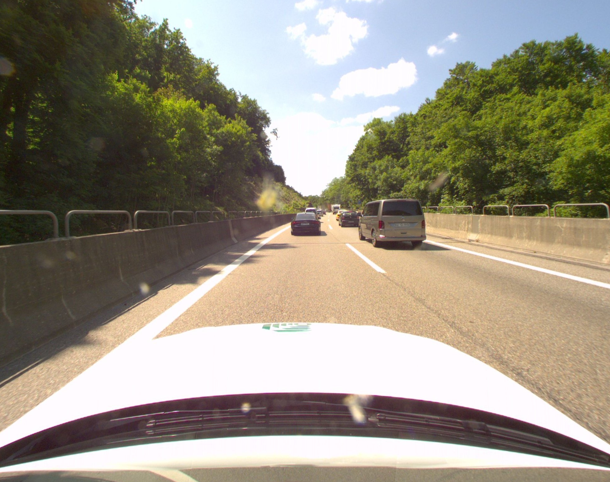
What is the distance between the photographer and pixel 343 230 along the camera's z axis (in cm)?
2331

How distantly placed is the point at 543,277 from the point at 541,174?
19.2 m

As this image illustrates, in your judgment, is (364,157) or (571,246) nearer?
(571,246)

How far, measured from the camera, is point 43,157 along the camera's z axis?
17515 millimetres

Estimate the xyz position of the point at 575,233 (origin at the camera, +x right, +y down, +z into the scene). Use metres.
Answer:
(7.74, -0.26, 9.40)

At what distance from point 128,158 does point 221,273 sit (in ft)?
81.5

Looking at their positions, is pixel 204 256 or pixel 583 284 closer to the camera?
pixel 583 284

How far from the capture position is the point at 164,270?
6.84 metres

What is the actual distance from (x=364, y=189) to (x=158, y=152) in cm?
5440

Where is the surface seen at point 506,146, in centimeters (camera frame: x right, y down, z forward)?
(1449, -683, 2260)

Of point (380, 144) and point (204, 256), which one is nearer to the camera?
point (204, 256)

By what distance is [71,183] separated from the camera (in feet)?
61.9

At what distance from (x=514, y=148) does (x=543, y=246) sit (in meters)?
12.7

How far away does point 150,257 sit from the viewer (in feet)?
21.3

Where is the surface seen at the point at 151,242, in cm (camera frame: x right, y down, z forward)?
(-345, 3, 656)

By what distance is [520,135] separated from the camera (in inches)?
901

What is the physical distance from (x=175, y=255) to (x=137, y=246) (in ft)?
6.19

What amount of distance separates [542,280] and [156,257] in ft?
27.0

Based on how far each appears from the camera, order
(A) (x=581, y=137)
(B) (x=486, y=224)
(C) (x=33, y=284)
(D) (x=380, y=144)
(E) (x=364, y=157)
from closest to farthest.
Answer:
(C) (x=33, y=284) → (B) (x=486, y=224) → (A) (x=581, y=137) → (D) (x=380, y=144) → (E) (x=364, y=157)

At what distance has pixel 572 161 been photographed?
47.3 ft

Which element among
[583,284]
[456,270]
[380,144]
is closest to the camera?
[583,284]

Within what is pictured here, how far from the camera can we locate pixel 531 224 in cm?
1104

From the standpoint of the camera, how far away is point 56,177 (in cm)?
1829
